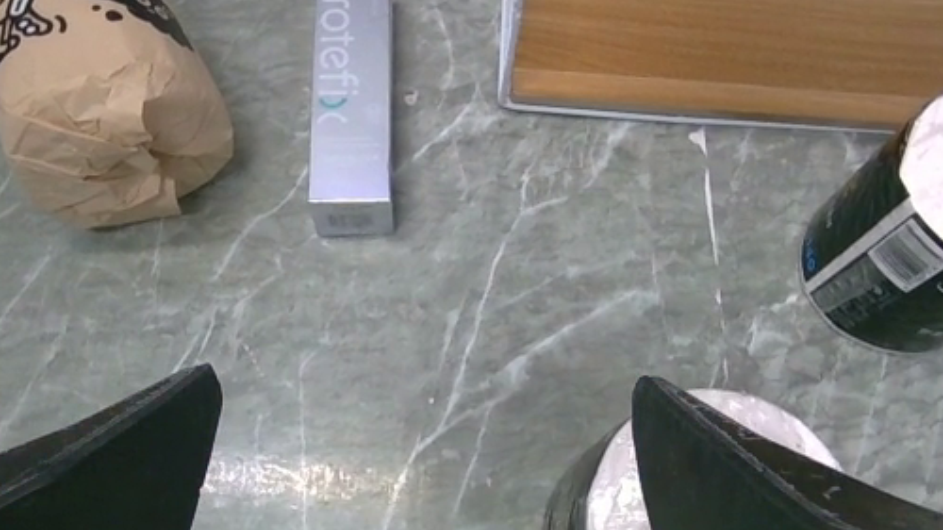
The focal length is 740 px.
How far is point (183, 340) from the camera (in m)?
0.389
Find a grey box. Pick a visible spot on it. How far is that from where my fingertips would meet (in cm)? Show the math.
Where the fingertips would meet: pixel (422, 390), depth ≈ 14.9 cm
Grey box: pixel (351, 53), depth ≈ 41.4 cm
Forward = object depth - fingertip depth = 41.4 - 14.9 = 26.5 cm
Right of the fingertips ≈ -5.1 cm
Down from the fingertips ≈ -15.8 cm
Total distance = √(forward² + right² + down²) = √(26.5² + (-5.1)² + (-15.8)²) = 31.3 cm
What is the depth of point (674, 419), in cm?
12.2
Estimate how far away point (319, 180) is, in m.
0.384
